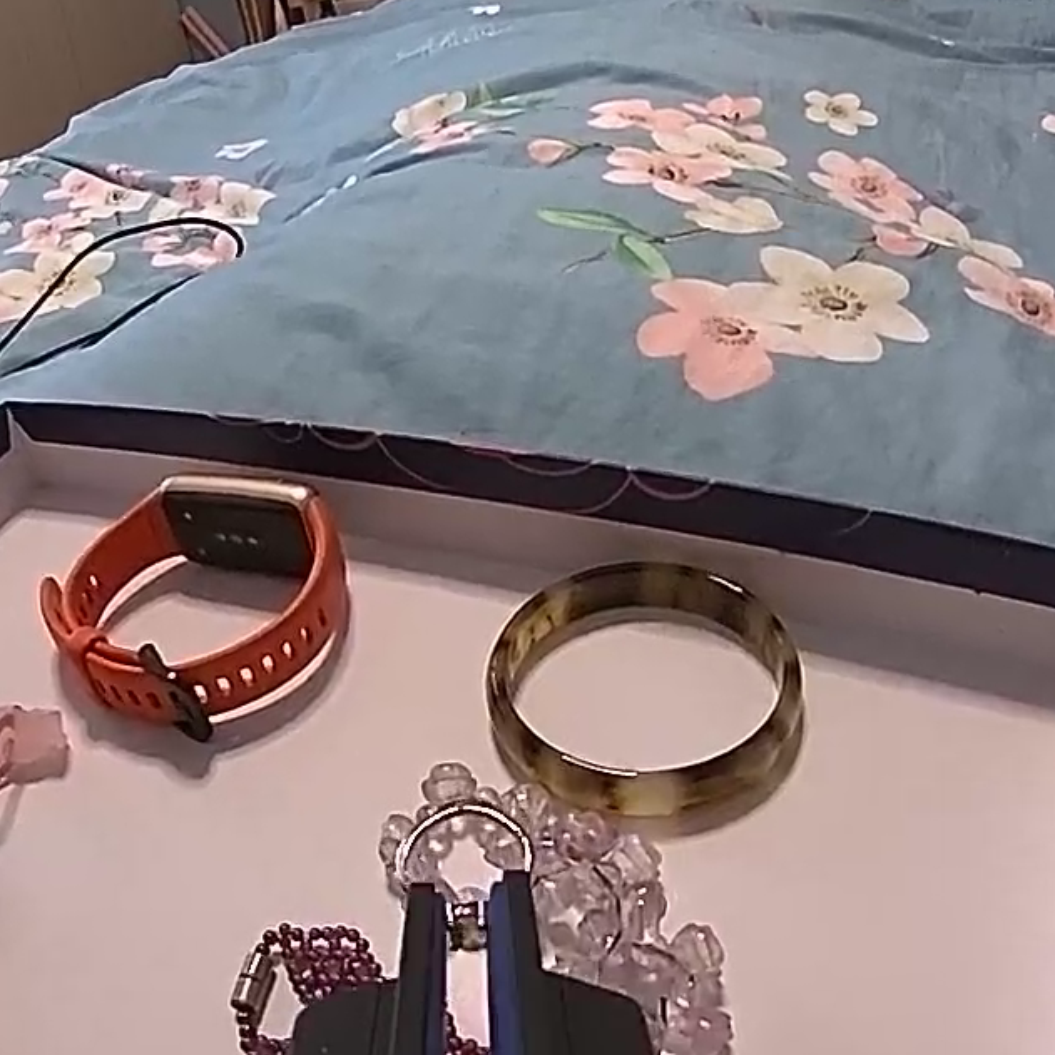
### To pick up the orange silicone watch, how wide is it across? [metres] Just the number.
0.07

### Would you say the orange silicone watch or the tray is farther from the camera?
orange silicone watch

